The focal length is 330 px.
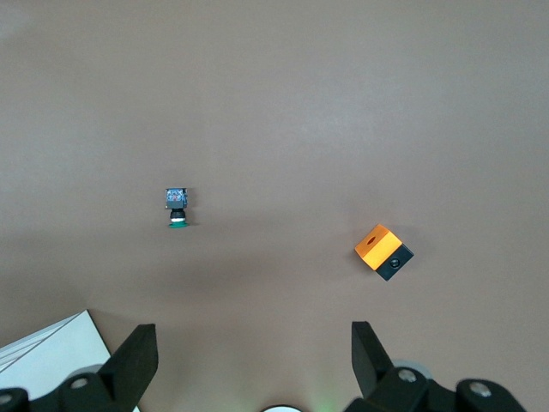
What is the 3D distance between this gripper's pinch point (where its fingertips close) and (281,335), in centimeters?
58.9

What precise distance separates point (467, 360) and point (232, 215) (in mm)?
589

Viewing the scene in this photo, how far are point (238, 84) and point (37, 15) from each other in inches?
16.17

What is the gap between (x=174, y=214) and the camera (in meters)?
0.66

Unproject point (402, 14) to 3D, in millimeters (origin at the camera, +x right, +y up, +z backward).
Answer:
(235, 360, -613)

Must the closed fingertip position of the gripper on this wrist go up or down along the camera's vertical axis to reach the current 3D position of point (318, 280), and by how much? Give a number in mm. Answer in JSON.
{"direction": "down", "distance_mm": 92}

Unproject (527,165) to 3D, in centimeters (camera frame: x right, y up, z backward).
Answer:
(49.1, 8.2, -64.2)

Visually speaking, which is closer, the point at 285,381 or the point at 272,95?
the point at 272,95

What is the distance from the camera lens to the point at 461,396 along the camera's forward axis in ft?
0.31

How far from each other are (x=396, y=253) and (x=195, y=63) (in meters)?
0.52

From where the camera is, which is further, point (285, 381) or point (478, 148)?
point (285, 381)

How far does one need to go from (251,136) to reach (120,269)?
397 mm

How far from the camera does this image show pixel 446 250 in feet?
2.21

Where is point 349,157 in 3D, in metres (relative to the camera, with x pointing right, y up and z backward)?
(0.144, 0.098, -0.654)

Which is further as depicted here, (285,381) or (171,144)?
(285,381)

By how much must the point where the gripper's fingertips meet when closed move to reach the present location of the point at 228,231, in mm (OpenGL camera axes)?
(-88, 10, -520)

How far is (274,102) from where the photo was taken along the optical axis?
0.64 m

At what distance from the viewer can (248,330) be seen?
0.71 metres

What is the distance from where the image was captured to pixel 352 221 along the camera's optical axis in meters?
0.67

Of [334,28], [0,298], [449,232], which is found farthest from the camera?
[0,298]

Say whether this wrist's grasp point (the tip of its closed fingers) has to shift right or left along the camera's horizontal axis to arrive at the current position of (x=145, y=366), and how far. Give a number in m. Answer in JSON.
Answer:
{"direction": "left", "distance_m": 0.044}

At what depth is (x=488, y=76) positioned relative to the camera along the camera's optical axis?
622 millimetres

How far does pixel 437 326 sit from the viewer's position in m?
0.70

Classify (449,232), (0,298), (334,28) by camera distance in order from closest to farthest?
(334,28), (449,232), (0,298)

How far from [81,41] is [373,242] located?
0.68m

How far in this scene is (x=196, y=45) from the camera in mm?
635

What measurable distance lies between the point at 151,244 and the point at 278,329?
12.74 inches
